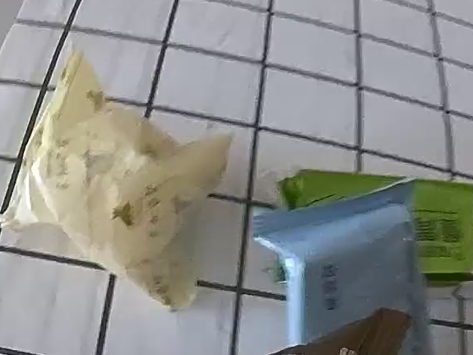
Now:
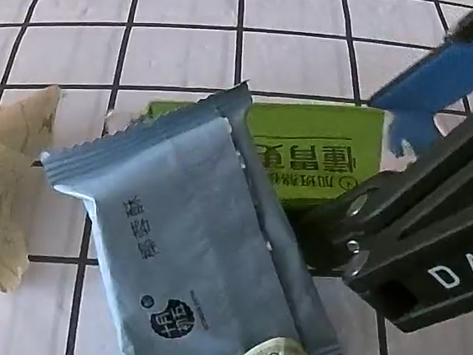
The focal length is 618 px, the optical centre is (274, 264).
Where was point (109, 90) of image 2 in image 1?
[252, 129]
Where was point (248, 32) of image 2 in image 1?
[366, 91]
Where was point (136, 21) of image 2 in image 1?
[270, 62]
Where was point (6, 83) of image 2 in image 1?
[153, 103]
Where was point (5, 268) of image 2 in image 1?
[178, 291]
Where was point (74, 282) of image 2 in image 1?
[233, 308]
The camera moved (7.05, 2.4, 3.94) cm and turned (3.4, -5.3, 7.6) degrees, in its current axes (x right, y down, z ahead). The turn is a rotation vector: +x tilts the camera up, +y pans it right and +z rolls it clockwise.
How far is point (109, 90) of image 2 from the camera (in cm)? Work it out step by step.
In image 1: (252, 129)
Lens distortion: too large to triangulate
Depth ≈ 22.2 cm
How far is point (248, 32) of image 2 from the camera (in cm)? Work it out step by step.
In image 1: (366, 91)
Lens distortion: too large to triangulate
Depth ≈ 24.4 cm
